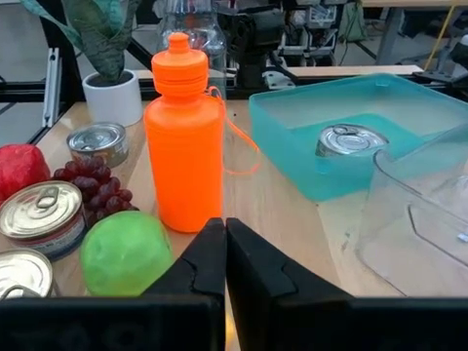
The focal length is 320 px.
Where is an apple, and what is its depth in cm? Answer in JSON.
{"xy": [124, 252], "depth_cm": 24.2}
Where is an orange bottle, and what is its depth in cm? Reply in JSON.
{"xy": [185, 136], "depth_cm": 27.1}
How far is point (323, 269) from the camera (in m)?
0.297
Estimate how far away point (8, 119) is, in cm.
248.0
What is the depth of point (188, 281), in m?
0.063
